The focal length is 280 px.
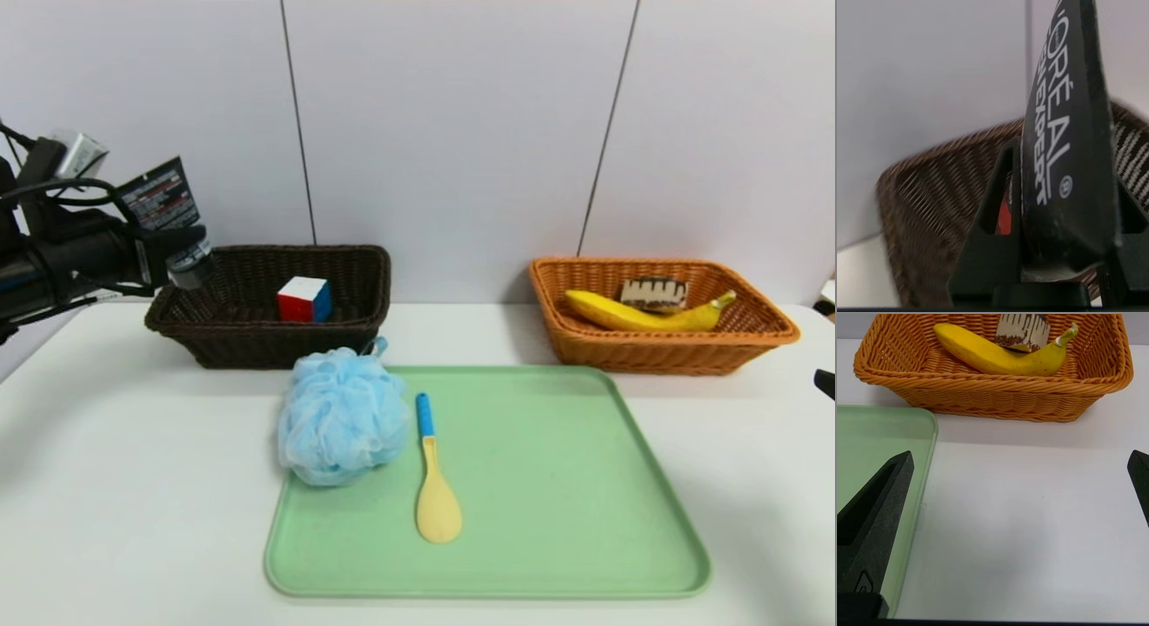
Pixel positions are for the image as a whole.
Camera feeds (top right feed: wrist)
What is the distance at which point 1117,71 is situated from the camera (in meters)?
0.35

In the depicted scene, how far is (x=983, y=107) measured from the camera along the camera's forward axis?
1.011 ft

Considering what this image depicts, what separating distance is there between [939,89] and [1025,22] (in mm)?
104

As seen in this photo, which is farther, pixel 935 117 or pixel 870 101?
pixel 935 117

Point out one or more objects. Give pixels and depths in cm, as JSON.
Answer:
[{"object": "dark basket", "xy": [924, 203], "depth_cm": 31.1}]

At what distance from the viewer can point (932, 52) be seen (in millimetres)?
250

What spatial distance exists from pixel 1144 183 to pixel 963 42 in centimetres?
26.5

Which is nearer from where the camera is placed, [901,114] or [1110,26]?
[901,114]

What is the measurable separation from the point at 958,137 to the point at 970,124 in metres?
0.02

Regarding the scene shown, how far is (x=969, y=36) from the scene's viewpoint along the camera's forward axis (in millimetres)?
252

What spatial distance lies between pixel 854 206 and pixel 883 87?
0.15 meters

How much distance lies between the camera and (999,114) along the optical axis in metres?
0.32

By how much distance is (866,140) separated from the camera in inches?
11.15

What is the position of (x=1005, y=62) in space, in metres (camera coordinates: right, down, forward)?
(0.013, -0.094, 0.281)

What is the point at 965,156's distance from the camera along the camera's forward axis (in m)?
0.32

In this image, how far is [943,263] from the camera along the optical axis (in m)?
0.28

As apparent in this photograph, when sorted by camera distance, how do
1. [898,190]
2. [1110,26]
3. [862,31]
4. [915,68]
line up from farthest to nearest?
[1110,26], [898,190], [915,68], [862,31]

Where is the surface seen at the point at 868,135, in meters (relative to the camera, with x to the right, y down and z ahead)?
(-0.117, -0.020, 0.281)
